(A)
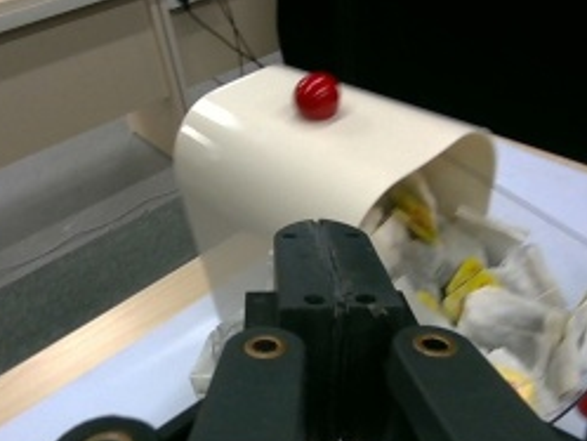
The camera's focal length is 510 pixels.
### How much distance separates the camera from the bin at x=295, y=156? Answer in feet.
Its depth is about 0.9 feet.

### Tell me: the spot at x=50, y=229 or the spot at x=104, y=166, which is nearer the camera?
I'd say the spot at x=50, y=229.

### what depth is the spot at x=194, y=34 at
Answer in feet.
5.4 feet or so.

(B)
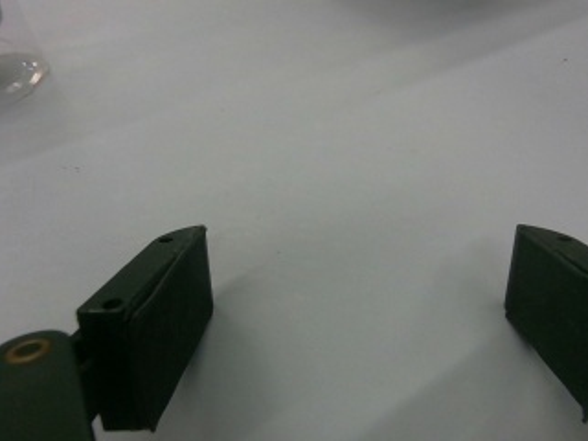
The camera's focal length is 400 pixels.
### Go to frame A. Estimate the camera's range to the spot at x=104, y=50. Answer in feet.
4.9 feet or so.

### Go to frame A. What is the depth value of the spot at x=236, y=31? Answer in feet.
Roughly 5.7 feet.

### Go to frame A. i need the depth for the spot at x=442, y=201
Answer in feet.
Around 1.1 feet.

